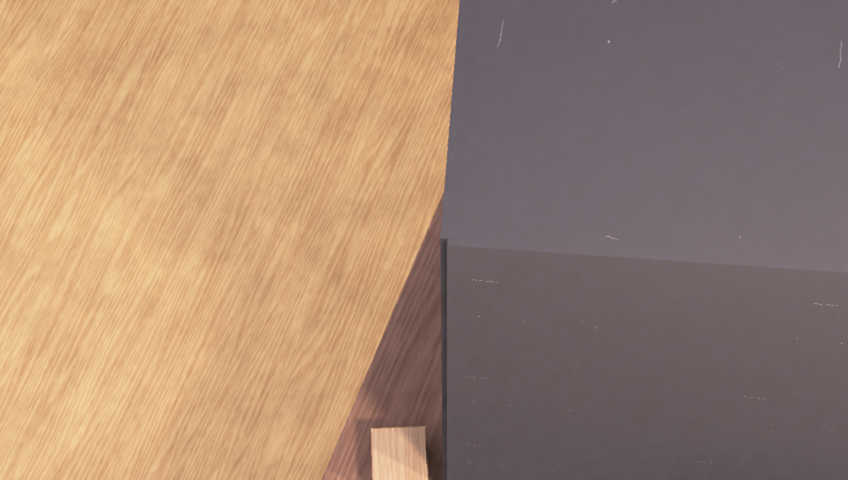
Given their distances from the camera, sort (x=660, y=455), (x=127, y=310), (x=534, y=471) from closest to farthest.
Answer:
(x=660, y=455)
(x=534, y=471)
(x=127, y=310)

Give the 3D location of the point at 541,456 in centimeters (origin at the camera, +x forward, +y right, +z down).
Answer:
(108.9, 9.1, 16.8)

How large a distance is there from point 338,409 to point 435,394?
2.296 ft

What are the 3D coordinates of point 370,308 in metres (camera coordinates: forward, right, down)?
(2.043, -0.078, 0.099)

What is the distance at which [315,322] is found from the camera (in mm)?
2036

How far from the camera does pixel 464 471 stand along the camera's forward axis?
1158mm

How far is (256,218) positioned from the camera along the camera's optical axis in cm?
210.0

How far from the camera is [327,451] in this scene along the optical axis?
1.96 m

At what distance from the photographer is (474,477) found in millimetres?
1175

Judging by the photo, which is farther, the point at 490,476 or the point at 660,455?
the point at 490,476

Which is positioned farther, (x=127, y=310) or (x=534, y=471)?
(x=127, y=310)

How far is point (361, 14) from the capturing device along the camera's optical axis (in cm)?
223.0

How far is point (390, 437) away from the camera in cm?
124.1

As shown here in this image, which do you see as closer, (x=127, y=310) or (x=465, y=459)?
(x=465, y=459)

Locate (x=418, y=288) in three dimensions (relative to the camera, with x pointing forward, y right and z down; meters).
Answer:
(1.346, -0.005, 0.046)

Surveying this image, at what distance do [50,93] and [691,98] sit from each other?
1.63 m

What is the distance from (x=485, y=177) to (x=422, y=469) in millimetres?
567

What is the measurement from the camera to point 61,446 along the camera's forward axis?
6.471ft

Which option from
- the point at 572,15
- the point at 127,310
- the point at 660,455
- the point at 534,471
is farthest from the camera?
the point at 127,310

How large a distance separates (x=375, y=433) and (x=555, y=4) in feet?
1.92

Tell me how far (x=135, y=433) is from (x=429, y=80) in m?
0.69

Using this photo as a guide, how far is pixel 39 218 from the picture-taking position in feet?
6.91

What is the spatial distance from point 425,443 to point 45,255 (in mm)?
1025
